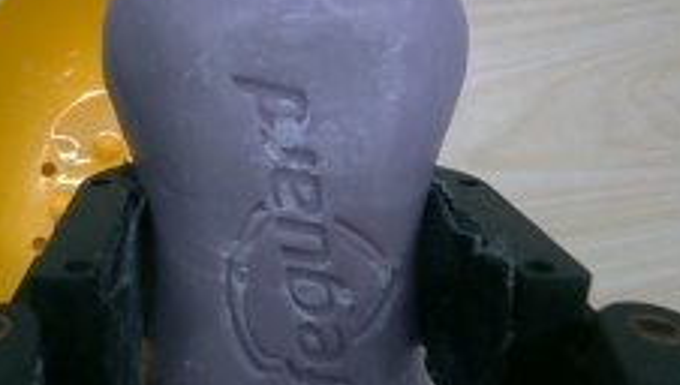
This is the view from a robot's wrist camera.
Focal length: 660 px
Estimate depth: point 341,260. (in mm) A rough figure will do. 81
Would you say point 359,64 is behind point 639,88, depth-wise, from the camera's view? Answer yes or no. no
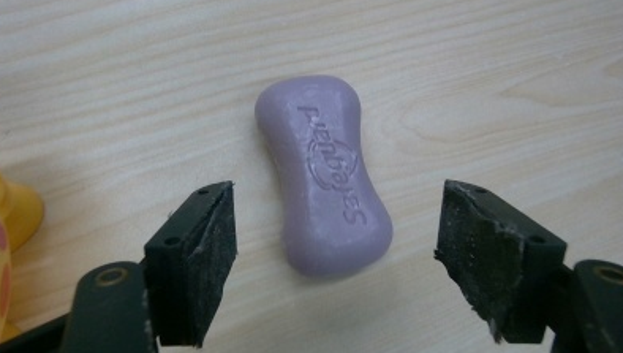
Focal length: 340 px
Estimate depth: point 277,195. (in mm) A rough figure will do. 175
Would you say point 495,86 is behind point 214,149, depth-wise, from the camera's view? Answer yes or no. yes
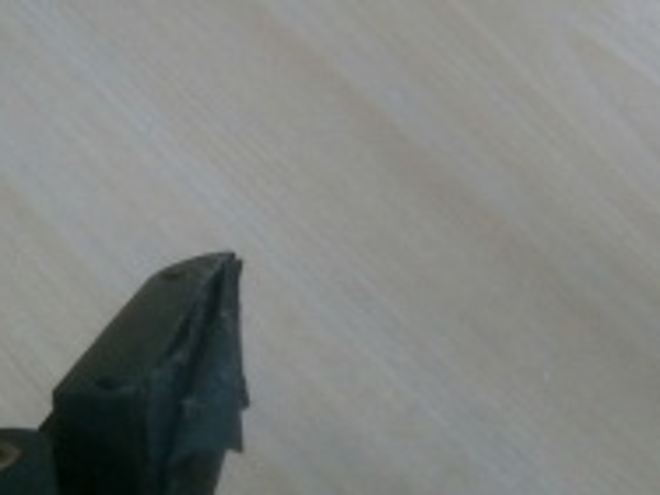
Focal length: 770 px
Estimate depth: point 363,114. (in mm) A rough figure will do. 202
